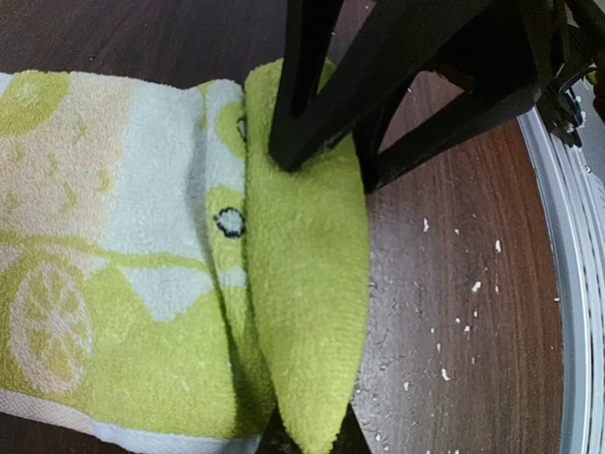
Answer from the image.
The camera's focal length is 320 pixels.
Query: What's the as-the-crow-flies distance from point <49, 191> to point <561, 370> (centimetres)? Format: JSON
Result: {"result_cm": 27.6}
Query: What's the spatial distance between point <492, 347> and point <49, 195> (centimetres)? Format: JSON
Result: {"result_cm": 19.6}
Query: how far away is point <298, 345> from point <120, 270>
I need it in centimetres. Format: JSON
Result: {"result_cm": 5.6}
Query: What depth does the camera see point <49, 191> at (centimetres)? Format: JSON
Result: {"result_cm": 7.9}
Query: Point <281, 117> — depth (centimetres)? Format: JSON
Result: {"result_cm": 8.9}
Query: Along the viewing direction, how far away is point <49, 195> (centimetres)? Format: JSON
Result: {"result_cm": 7.8}
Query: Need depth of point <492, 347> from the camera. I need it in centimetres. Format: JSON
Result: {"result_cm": 13.4}
